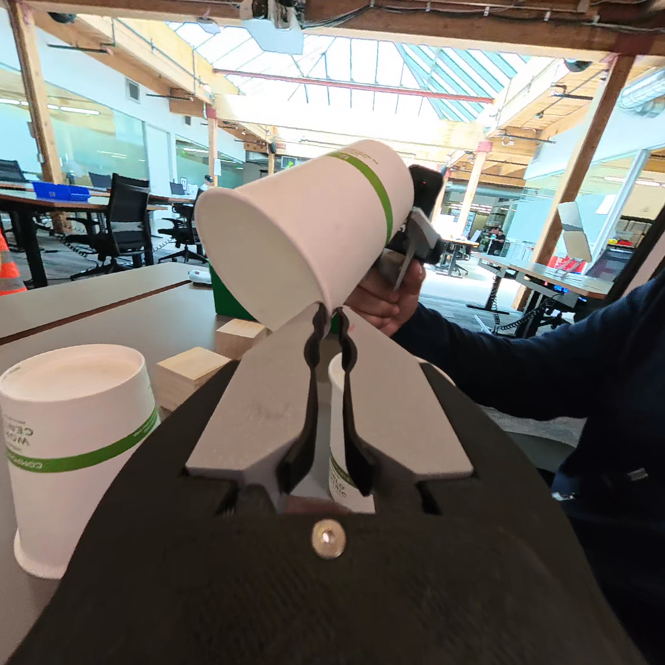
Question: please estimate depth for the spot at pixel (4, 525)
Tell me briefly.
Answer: 7.3 in, roughly.

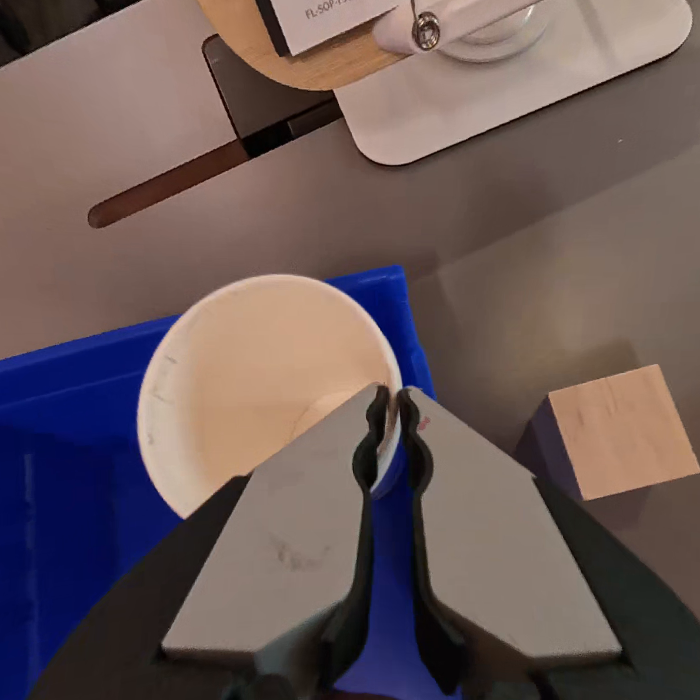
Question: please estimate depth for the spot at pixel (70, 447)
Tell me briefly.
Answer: 10.6 in, roughly.

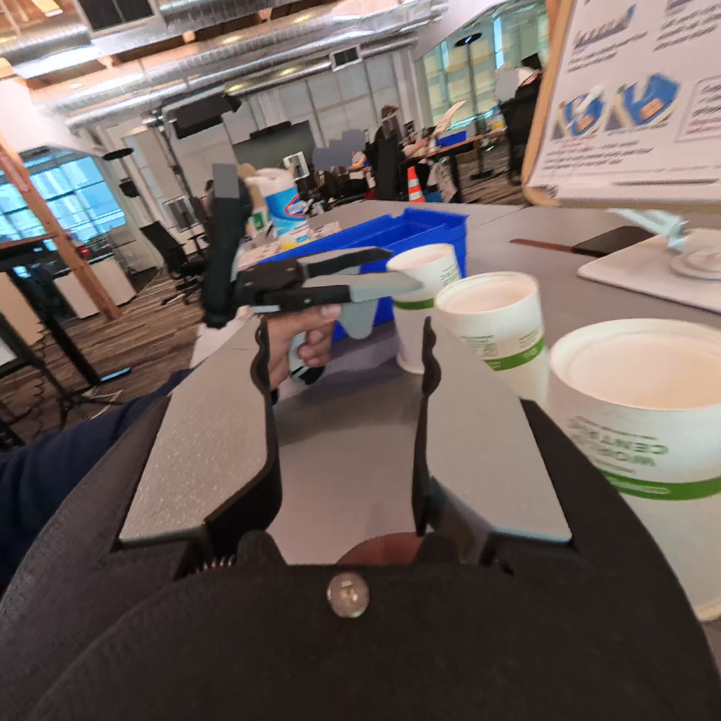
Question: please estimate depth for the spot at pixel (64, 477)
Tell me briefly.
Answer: 12.8 in, roughly.

